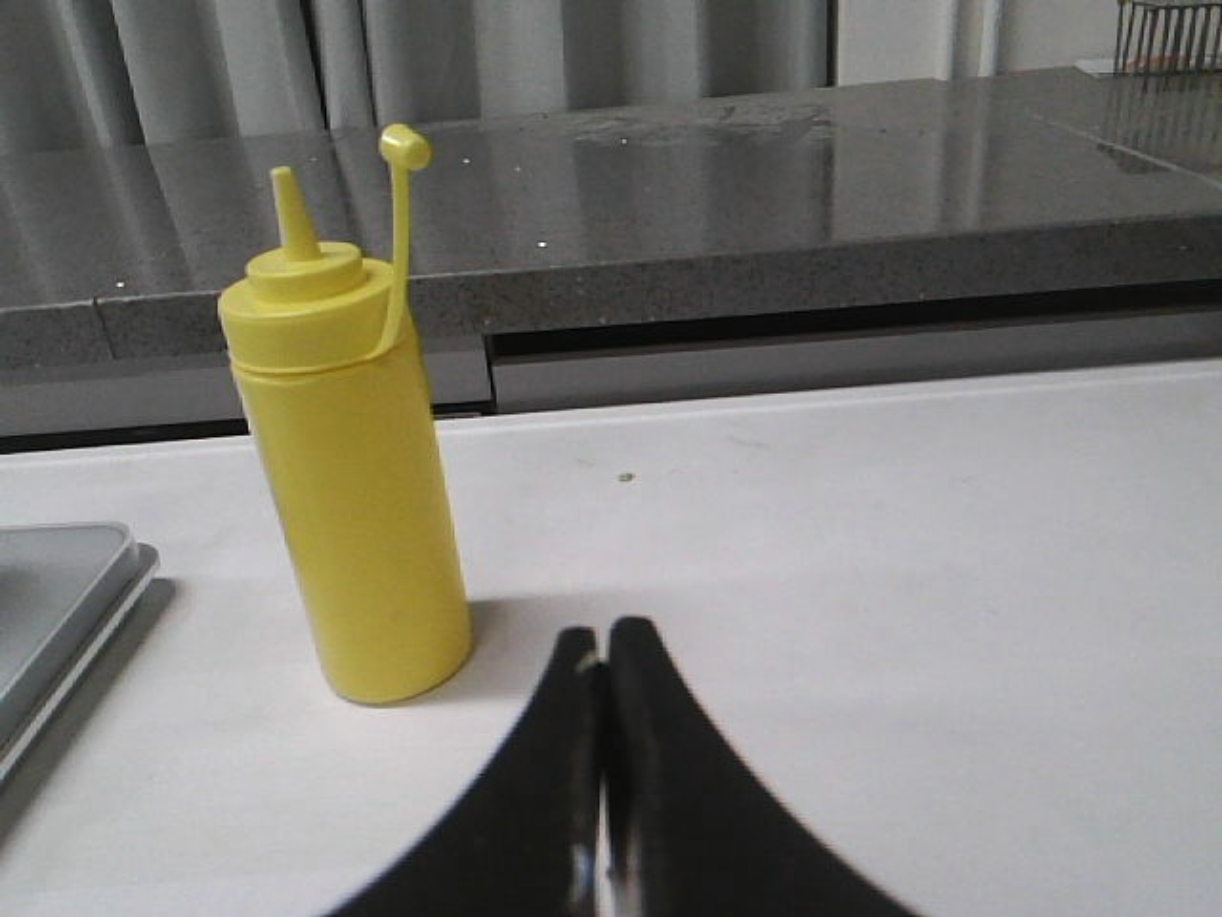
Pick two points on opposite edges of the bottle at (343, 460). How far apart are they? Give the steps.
Real size ≈ 17.1 cm
Endpoints: (325, 242), (365, 703)
Apparent size = √((365 - 325)² + (703 - 242)²) = 463 px
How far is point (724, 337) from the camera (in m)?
0.603
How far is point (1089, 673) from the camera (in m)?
0.353
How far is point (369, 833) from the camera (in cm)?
31.5
